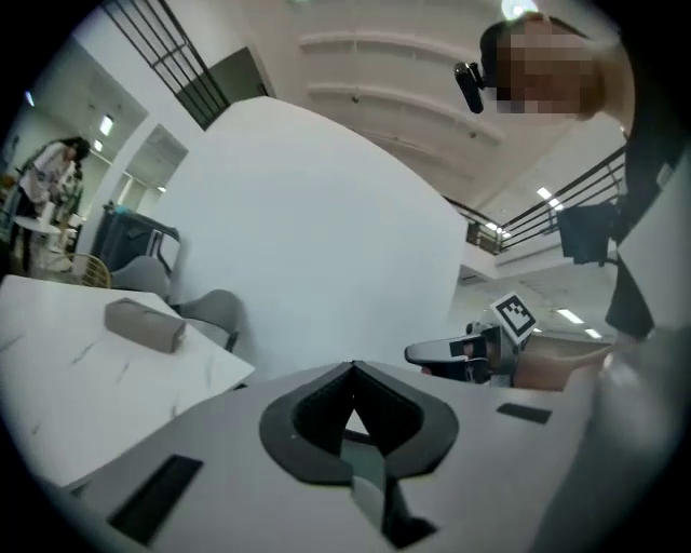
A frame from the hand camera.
How far is it from pixel (273, 333) over to pixel (357, 154)?
Options: 365 centimetres | 175 centimetres
=> 175 centimetres
What's the camera's distance to pixel (273, 333)?
Options: 70 centimetres | 179 centimetres | 112 centimetres
=> 112 centimetres
Checking: how far is pixel (328, 149) from my camera right now?
Options: 96 centimetres | 138 centimetres
=> 138 centimetres
